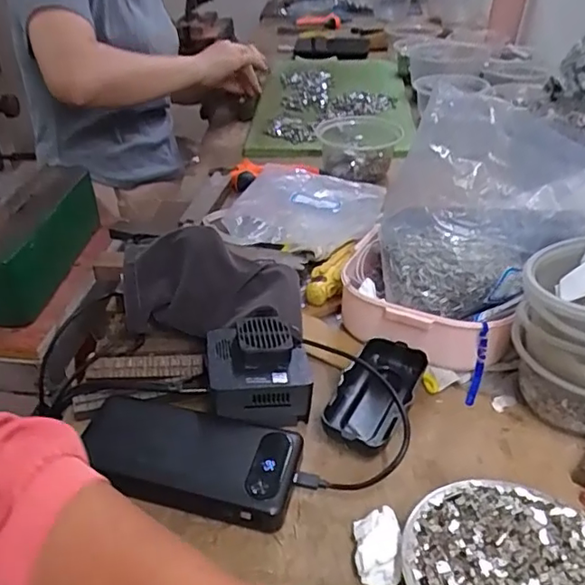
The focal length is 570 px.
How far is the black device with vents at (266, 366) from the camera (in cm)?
44.9
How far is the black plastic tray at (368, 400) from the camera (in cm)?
44.3
